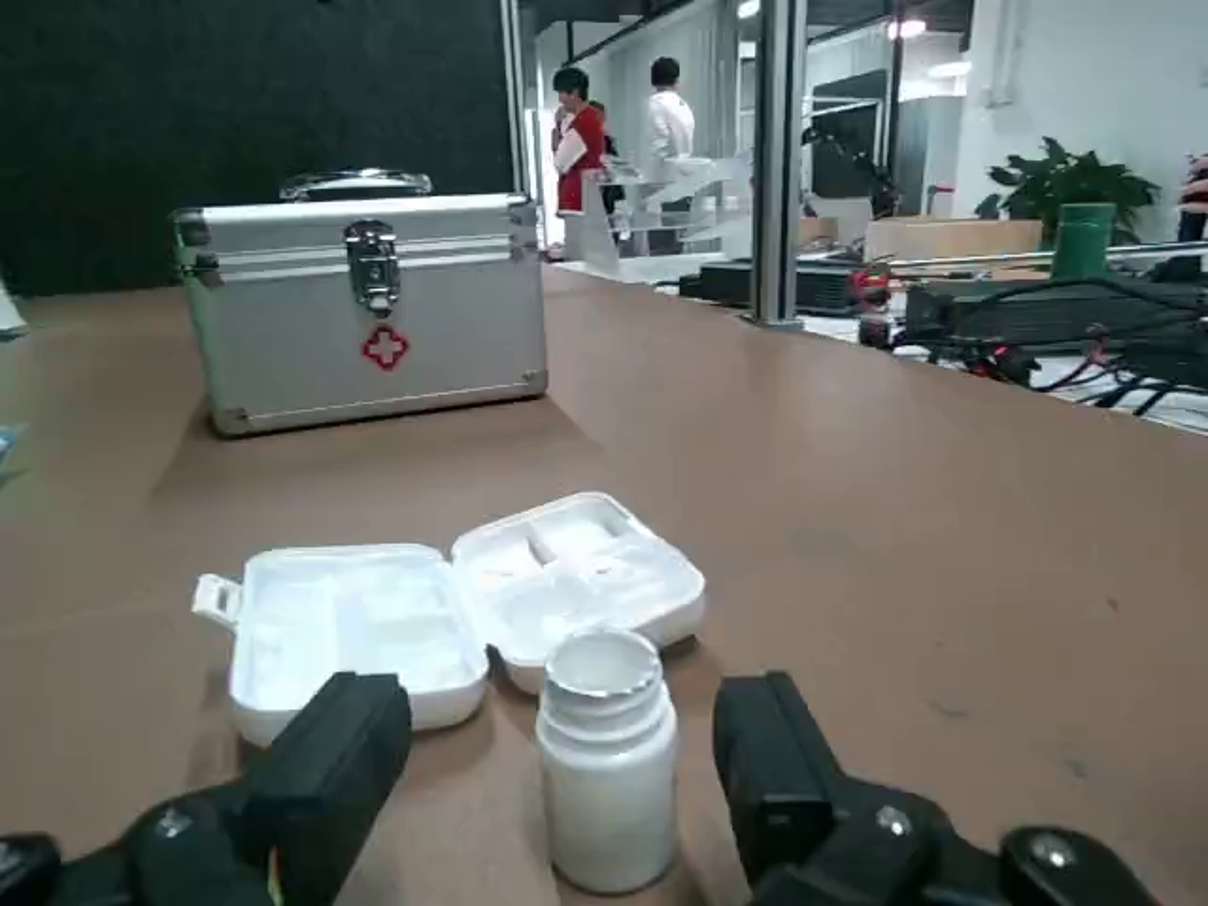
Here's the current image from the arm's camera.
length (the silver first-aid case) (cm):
24
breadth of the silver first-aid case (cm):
15
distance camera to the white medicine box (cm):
27
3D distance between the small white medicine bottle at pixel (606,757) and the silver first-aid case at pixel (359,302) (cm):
44
